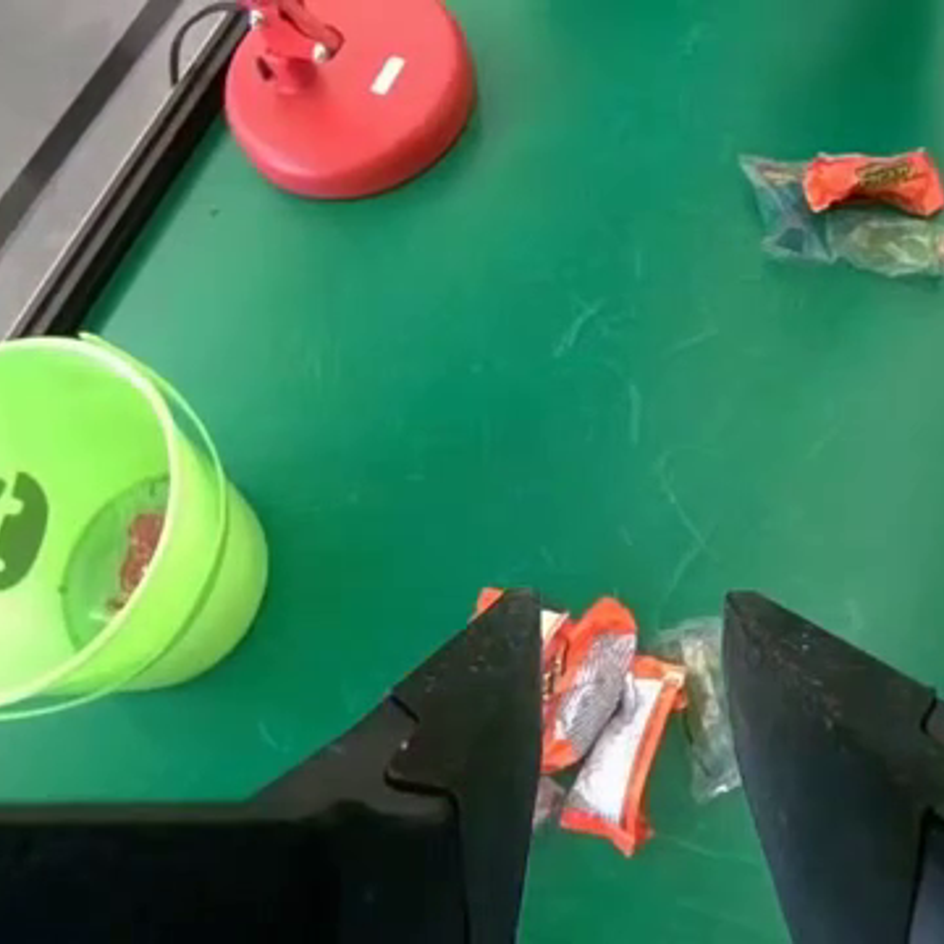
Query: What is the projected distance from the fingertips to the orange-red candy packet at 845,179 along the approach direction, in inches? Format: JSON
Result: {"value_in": 14}
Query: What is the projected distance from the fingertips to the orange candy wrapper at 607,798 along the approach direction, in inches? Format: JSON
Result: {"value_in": 8}
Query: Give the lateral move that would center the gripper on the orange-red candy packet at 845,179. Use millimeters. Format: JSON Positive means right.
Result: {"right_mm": 136}
